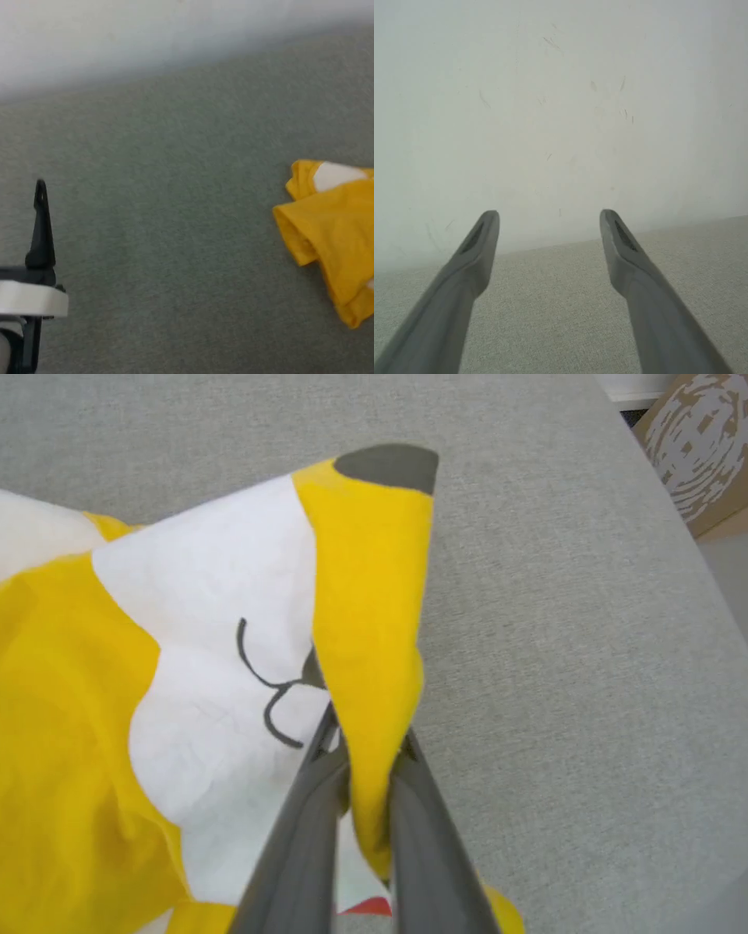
**How much distance separates the camera from the yellow t-shirt near (23, 724), in metres?**
0.12 meters

**How far into the scene is point (514, 865), counting from the camera, in metres?**
0.16 meters

**point (654, 564) further from lens than point (652, 781)
Yes or no?**
yes

**Does point (529, 882) lie beyond 0.32 meters of the camera? Yes or no?**
no

**hey which is further back, point (14, 506) or point (228, 407)**
point (228, 407)

**depth from camera for point (548, 695)
Answer in metres.**
0.18 meters

**How far does the yellow t-shirt near (23, 724) sit from point (514, 865), in metres?**
0.19 meters

**What's the straight distance from point (654, 564) over to point (14, 506), in metres?**
0.30 meters

